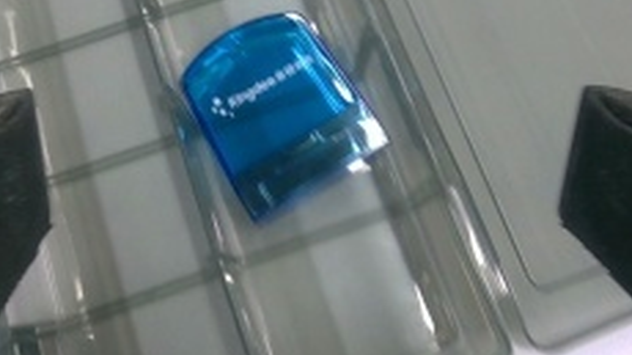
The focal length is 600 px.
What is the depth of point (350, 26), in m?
0.21
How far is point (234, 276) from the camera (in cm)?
19.9
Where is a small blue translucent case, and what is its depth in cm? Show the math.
Pixel: (287, 122)
Edges: (238, 29), (320, 182)
Span in pixels = √((320 − 238)² + (182 − 29)²) = 174 px
True span ≈ 5.7 cm
Depth = focal length × true span ÷ span in pixels = 600 × 5.7 ÷ 174 = 19.7 cm
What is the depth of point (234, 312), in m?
0.20
